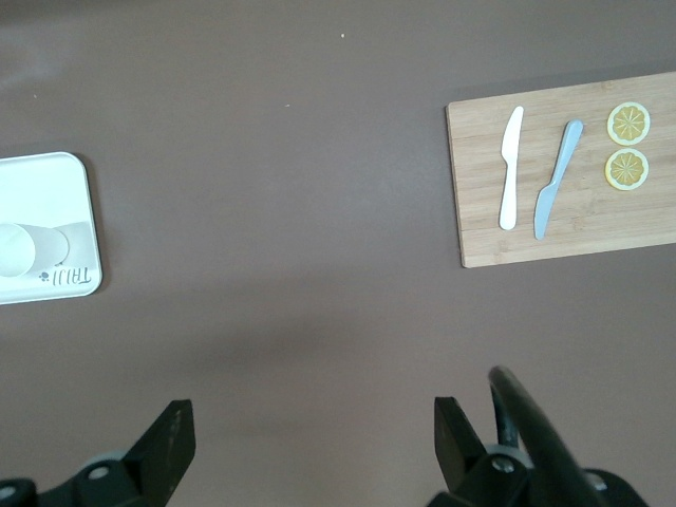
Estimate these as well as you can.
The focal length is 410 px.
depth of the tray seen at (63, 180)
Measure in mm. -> 615 mm
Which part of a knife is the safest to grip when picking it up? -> Handle
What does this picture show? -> A robot's black gripper fingers reach over a grey-brown surface with a white cup on a white tray at one side and a wooden board holding two knives and two citrus slices at the other.
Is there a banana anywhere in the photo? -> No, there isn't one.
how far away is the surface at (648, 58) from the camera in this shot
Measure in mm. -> 575 mm
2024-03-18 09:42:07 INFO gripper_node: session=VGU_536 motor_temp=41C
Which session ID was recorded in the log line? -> The session ID was VGU_536.
